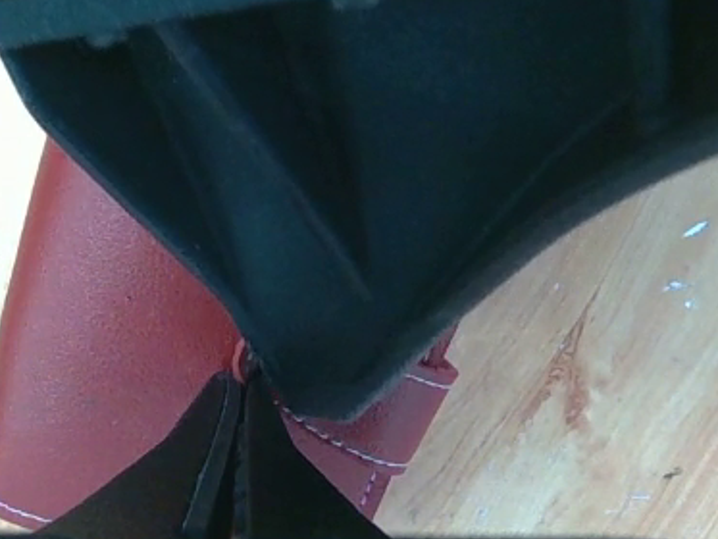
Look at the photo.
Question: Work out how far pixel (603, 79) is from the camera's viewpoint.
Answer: 7.2 centimeters

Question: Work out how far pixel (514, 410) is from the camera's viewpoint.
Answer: 16.6 centimeters

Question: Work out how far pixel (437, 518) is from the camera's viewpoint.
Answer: 17.6 centimeters

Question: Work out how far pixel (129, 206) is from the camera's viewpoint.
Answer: 10.0 centimeters

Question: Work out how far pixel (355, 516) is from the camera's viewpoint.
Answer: 8.5 centimeters

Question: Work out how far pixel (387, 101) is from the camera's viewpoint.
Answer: 8.5 centimeters

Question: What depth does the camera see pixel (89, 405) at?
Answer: 14.9 centimeters

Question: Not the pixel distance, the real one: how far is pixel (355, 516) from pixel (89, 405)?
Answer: 8.1 centimeters

